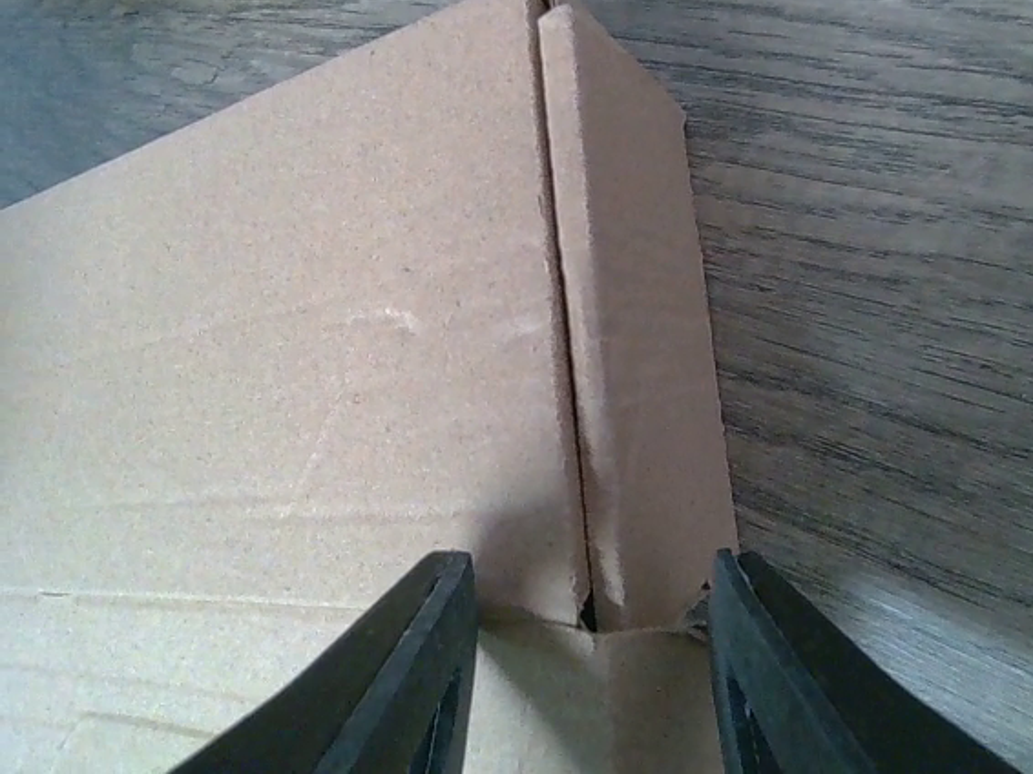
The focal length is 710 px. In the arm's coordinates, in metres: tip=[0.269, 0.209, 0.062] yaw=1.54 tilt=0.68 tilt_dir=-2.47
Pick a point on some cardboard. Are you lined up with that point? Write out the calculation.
Cardboard: pixel (375, 318)
Where the gripper would land if it went straight down: (592, 593)
Gap right in the image ≈ -0.035 m
Gap up in the image ≈ 0.038 m
Image right, in the arm's axes = (cos(yaw), sin(yaw)) = (cos(1.54), sin(1.54)) = (0.031, 1.000)
Image up, in the arm's axes = (-sin(yaw), cos(yaw)) = (-1.000, 0.031)
Move = gap right · image right + gap up · image up = -0.035 · (0.031, 1.000) + 0.038 · (-1.000, 0.031) = (-0.039, -0.034) m
Target = tip + move = (0.269, 0.209) + (-0.039, -0.034) = (0.230, 0.175) m
Distance to move = √((-0.039)² + (-0.034)²) = 0.052 m
Lined up (within 0.02 m)? 0.052 ≥ 0.02, so no
